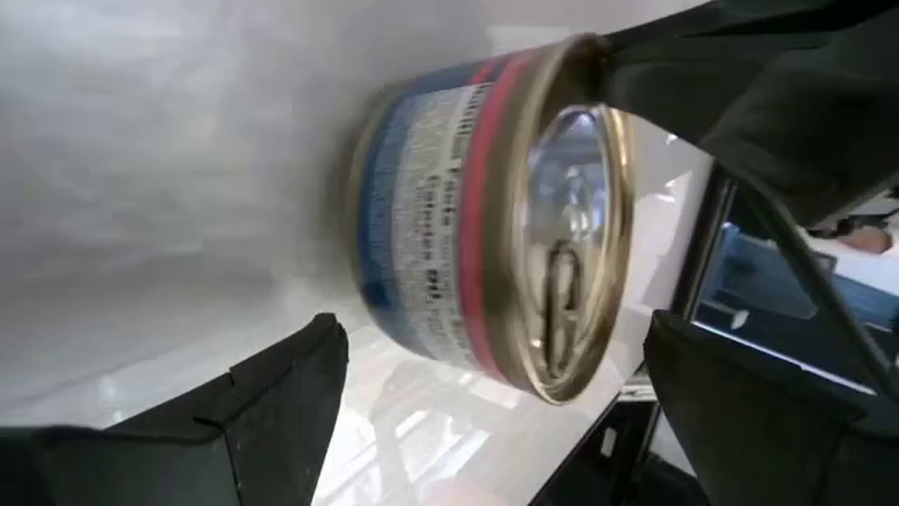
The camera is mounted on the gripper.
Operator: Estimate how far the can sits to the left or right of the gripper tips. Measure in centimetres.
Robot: 0.2 centimetres left
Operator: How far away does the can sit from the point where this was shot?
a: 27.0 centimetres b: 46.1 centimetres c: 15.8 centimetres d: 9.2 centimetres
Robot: d: 9.2 centimetres
